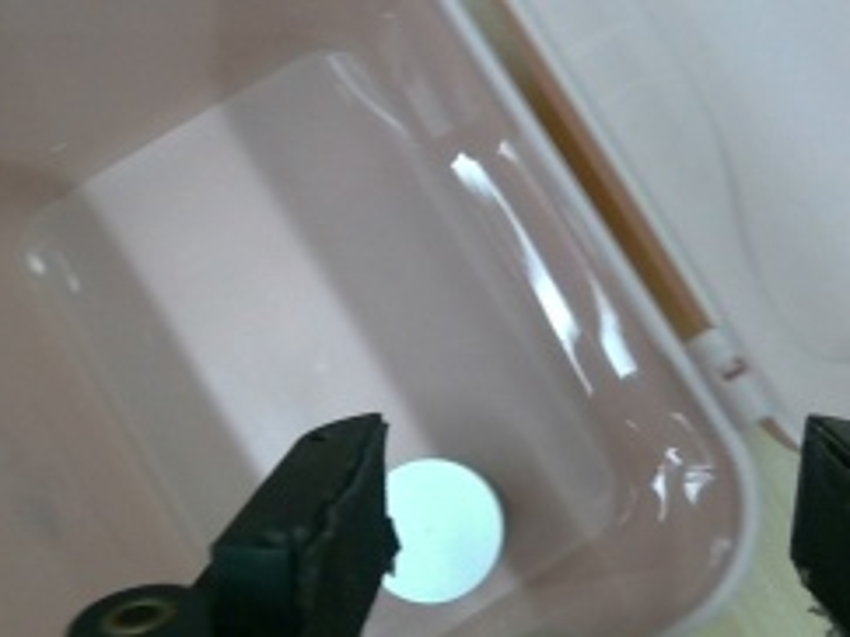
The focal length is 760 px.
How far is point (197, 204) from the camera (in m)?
0.270
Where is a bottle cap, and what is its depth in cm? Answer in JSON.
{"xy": [442, 530], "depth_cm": 20.9}
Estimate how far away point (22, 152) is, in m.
0.242
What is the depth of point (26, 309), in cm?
26.2
